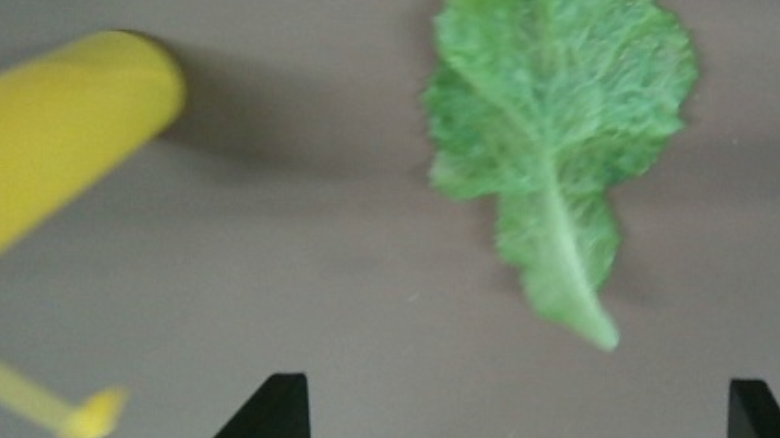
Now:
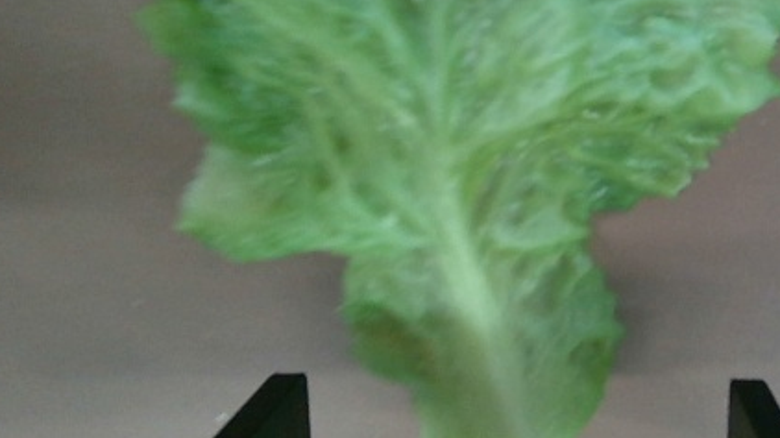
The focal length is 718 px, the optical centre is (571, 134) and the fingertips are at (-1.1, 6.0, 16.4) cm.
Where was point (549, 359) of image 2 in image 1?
[586, 246]
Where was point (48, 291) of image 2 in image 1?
[345, 223]
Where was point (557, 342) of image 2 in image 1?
[590, 239]
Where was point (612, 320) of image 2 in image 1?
[614, 234]
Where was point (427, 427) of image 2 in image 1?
[531, 275]
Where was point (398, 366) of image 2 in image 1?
[521, 247]
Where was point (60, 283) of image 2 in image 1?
[351, 219]
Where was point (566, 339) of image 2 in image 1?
[594, 238]
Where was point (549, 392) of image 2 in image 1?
[588, 261]
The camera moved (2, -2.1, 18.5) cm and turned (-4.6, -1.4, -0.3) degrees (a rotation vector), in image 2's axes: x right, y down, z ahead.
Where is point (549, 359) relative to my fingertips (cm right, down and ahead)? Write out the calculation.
In image 1: (586, 246)
Lens distortion: small
With the camera's turn undone = (586, 246) rotated by (4.6, 1.4, 0.3) degrees = (603, 188)
Shift in y = 188 − 359 = -171 px
Pixels from centre = 188 − 134 = 54 px
Depth = (focal length × move down − pixels from centre × move ahead) ÷ shift = (718 × (-2.1) − 54 × 18.5) ÷ (-171) = (-1507.8 − 999) ÷ (-171) = -2506.8 ÷ (-171) = 14.7 cm
Right of the camera = (x − centre x) × depth ÷ focal length = (549 − 571) × 14.7 ÷ 718 = -0.5 cm
Down from the camera = (y − centre y) × depth ÷ focal length = (359 − 134) × 14.7 ÷ 718 = 4.6 cm
Offset = (right, down, depth) − fingertips = (-0.5, 4.6, 14.7) − (-1.1, 6.0, 16.4) = (0.6, -1.4, -1.7) cm
Between the fingers? maybe
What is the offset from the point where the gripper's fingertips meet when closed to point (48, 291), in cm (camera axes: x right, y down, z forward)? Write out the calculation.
In image 1: (345, 223)
Lens distortion: small
With the camera's turn undone = (345, 223) rotated by (4.6, 1.4, 0.3) degrees = (365, 163)
Shift in x = 365 − 48 = 317 px
Pixels from centre = 365 − 571 = -206 px
Depth = (focal length × move right − pixels from centre × move ahead) ÷ shift = (718 × 2 − (-206) × 18.5) ÷ 317 = (1436 − (-3811)) ÷ 317 = 5247 ÷ 317 = 16.6 cm
Right of the camera ≈ -12.3 cm
Down from the camera ≈ 3.7 cm
Offset = (right, down, depth) − fingertips = (-12.3, 3.7, 16.6) − (-1.1, 6.0, 16.4) = (-11.2, -2.3, 0.2) cm
Between the fingers? no
